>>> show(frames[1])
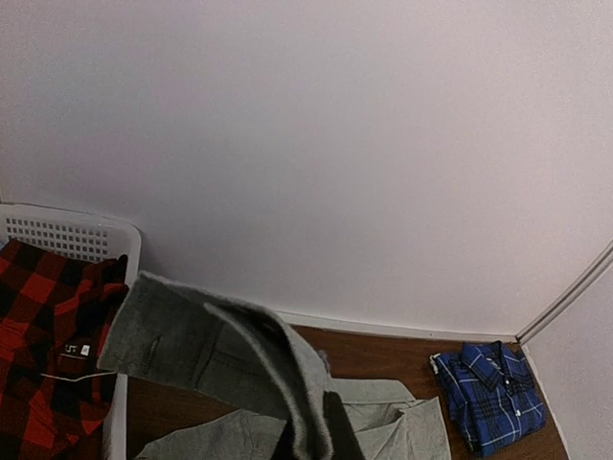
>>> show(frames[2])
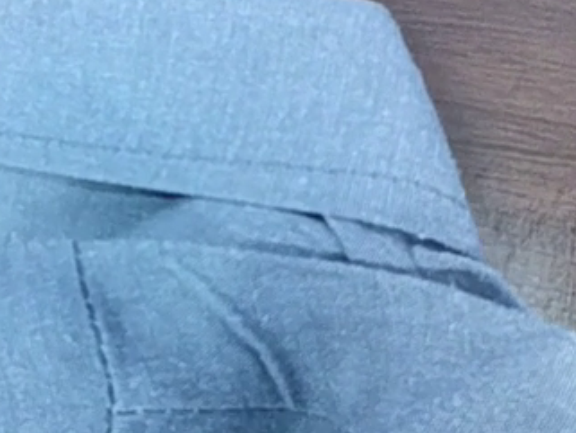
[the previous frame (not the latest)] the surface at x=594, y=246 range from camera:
55.7 cm
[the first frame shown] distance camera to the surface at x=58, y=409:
20.2 cm
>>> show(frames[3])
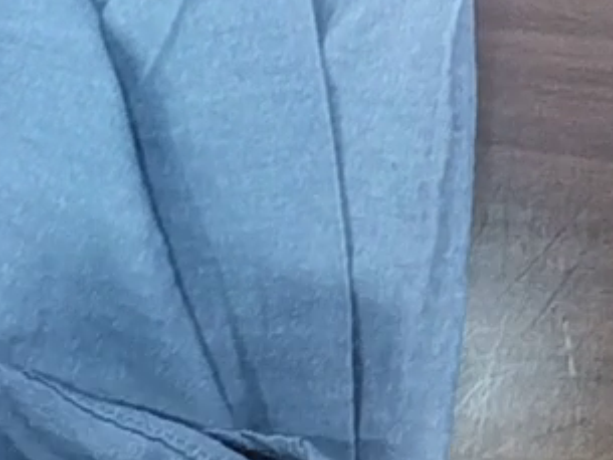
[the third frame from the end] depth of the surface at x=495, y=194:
42.8 cm
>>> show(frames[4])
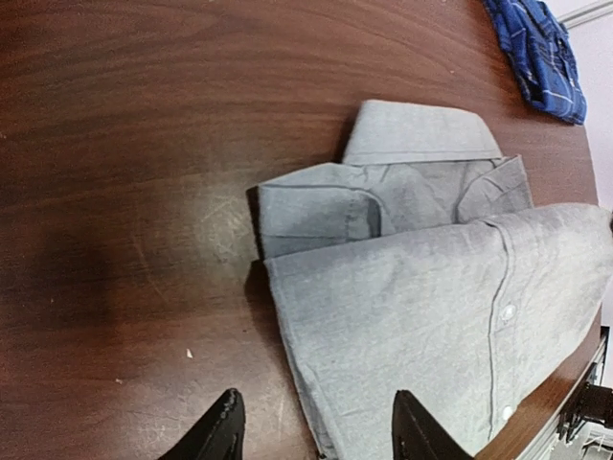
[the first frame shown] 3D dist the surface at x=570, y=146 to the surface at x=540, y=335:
57.0 cm
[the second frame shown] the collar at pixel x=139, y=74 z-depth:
10.7 cm
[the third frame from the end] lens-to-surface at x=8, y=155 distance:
11.0 cm
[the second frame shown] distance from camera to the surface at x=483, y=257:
9.3 cm
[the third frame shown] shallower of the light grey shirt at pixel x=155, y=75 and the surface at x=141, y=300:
the surface at x=141, y=300
